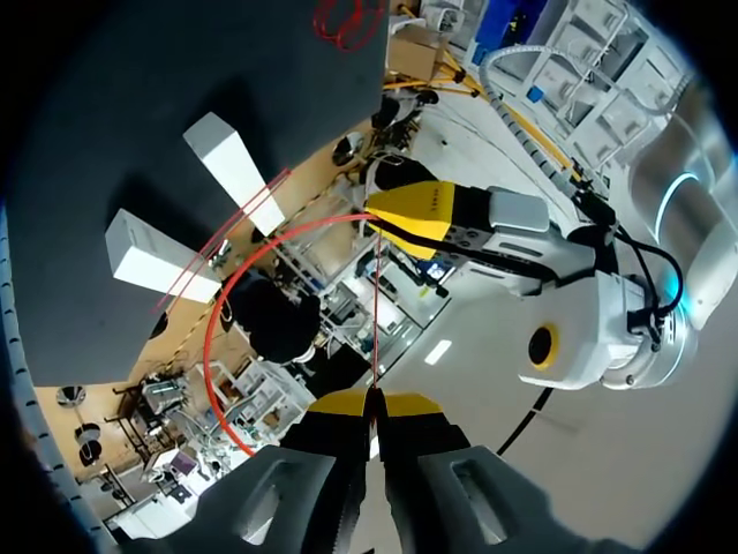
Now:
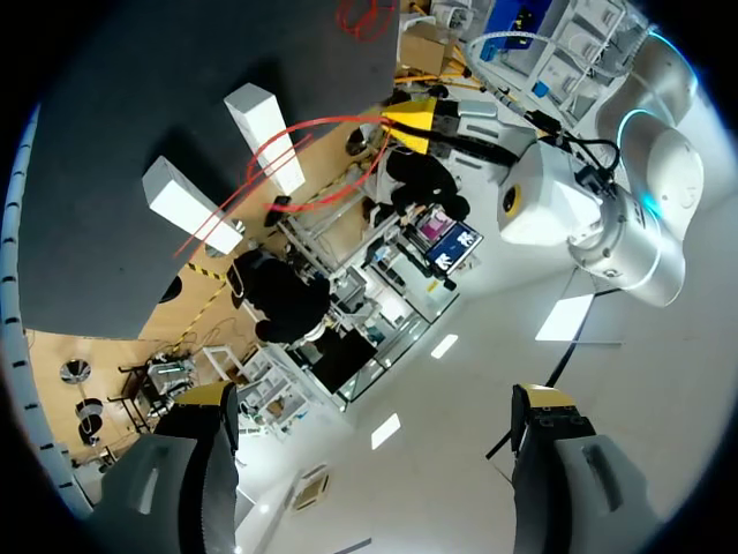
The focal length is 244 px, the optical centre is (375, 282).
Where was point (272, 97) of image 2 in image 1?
[235, 133]
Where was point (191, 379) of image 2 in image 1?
[186, 396]
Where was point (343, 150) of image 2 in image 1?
[329, 162]
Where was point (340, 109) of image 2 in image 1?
[320, 130]
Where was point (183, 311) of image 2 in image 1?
[173, 333]
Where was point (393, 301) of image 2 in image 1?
[385, 308]
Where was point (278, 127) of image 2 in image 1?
[246, 165]
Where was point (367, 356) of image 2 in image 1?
[362, 370]
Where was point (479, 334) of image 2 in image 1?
[472, 339]
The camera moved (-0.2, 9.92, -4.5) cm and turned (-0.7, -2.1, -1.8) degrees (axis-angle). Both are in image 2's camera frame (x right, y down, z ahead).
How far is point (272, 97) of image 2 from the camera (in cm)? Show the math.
In image 1: (235, 133)
Lens distortion: too large to triangulate
Depth by eye: about 29.1 cm
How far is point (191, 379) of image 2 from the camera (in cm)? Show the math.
In image 1: (186, 396)
Lens distortion: too large to triangulate
Depth by eye: about 229.4 cm
